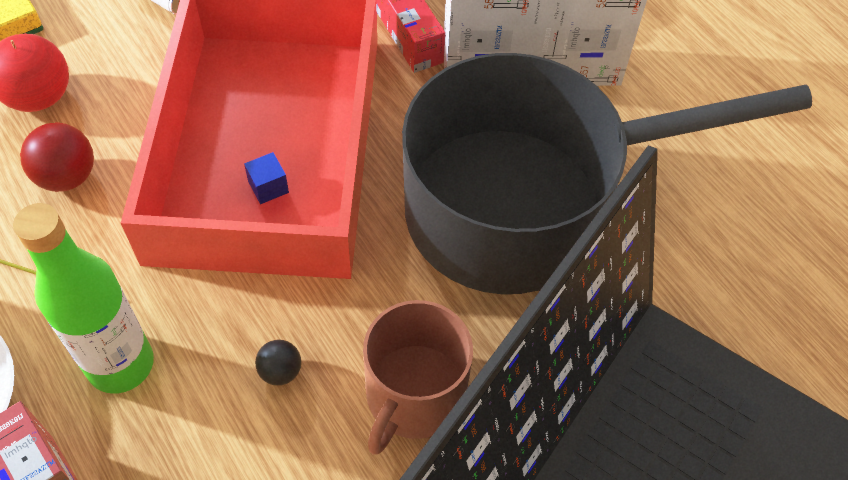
What's the depth to the bottle at <84, 304> (millimeters)? Answer: 708
i need the depth for the cube at <266, 178>
(in millimeters) Answer: 914
In this image, which is closer: the surface at <574, 326> or the mug at <415, 367>? Answer: surface at <574, 326>
Give me the depth of the surface at <192, 138>. (in millimeters) Answer: 975
What's the range from the camera to the ball at <278, 362> (millimeters)? Answer: 809
